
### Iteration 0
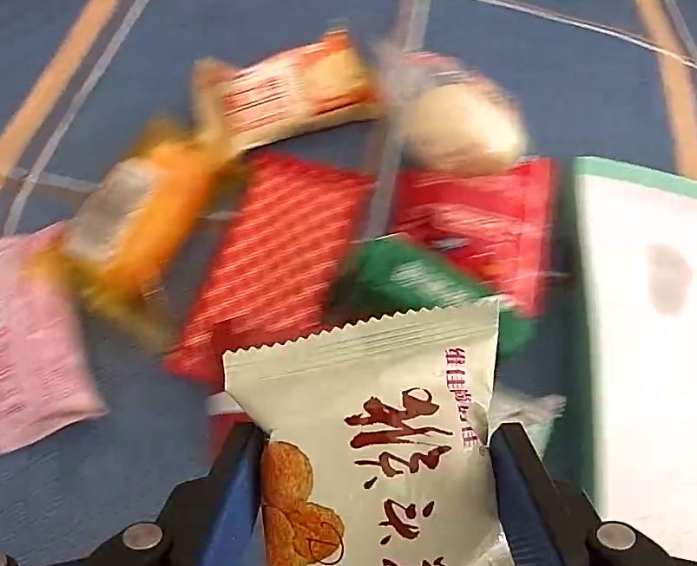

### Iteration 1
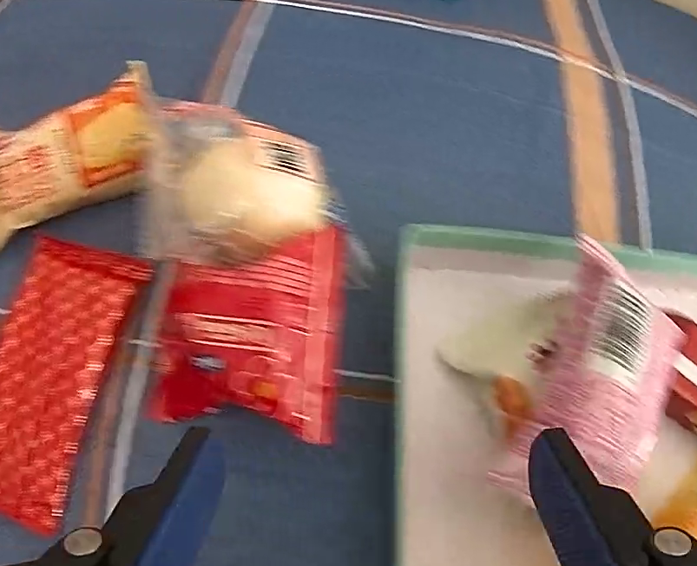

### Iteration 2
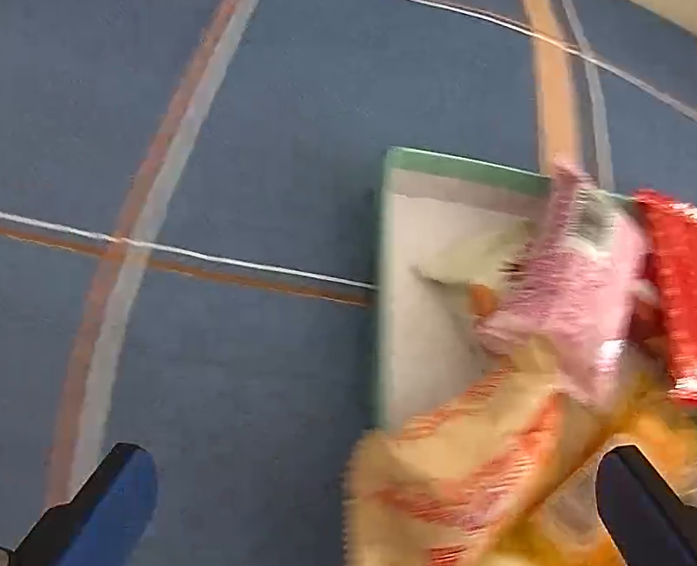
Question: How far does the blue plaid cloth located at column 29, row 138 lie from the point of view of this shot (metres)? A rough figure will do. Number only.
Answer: 0.23

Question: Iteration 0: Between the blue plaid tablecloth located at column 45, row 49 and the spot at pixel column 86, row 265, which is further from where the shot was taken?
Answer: blue plaid tablecloth located at column 45, row 49

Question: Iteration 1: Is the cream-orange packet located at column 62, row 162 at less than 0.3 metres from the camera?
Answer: yes

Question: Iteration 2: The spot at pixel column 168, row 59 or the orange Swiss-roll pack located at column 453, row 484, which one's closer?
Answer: orange Swiss-roll pack located at column 453, row 484

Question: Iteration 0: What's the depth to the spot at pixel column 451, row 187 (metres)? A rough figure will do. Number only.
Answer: 0.22

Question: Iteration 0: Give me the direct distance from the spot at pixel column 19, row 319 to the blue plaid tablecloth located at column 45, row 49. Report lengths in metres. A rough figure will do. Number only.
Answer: 0.23

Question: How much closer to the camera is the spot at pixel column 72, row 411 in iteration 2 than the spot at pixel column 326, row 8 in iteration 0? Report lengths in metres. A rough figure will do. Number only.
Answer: 0.15

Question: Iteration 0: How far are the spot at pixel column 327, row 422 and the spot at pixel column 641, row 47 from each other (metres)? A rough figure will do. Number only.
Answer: 0.40

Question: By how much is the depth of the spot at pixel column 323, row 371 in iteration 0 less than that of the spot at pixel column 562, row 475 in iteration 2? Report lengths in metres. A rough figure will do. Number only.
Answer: 0.06

